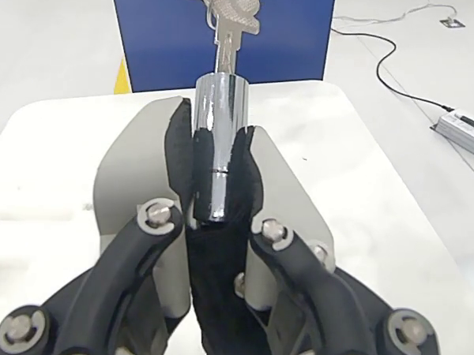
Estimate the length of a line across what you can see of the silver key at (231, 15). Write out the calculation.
Physical size ≈ 2.0 cm
Opposite edges: (207, 20), (257, 11)
Apparent size = √((257 - 207)² + (20 - 11)²) = 51 px
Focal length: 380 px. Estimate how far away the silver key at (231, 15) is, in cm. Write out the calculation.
Distance = focal length · physical size / apparent size = 380 · 2.0 / 51 = 14.9 cm
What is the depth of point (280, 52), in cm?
75.0
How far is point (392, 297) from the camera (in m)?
0.38
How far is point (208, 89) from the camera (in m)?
0.13
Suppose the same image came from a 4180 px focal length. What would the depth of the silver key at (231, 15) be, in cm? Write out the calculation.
Distance = focal length · physical size / apparent size = 4180 · 2.0 / 51 = 163.9 cm
